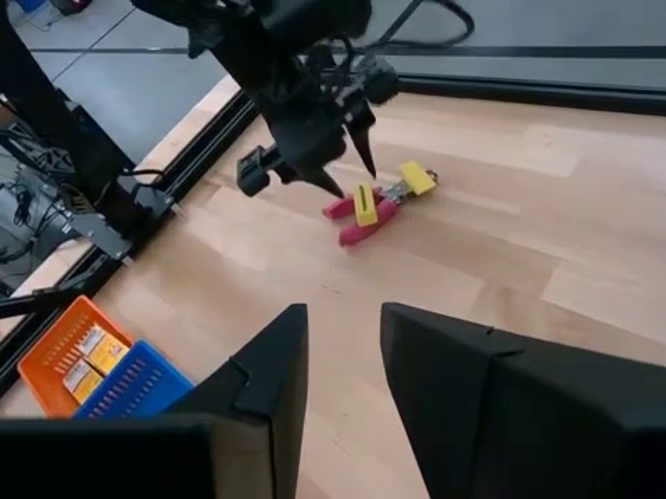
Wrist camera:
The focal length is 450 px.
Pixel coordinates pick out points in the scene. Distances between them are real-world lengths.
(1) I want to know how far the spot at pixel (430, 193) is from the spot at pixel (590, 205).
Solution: Around 6.2 in, point to point.
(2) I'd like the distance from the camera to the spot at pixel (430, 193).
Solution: 20.4 in or so.
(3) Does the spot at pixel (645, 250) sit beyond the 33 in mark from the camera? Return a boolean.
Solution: False
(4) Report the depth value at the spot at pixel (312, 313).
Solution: It's about 18.8 in away.
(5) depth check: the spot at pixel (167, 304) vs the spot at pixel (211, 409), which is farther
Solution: I think the spot at pixel (167, 304).
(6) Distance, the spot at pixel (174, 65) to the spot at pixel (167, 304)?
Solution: It's about 124.4 in.
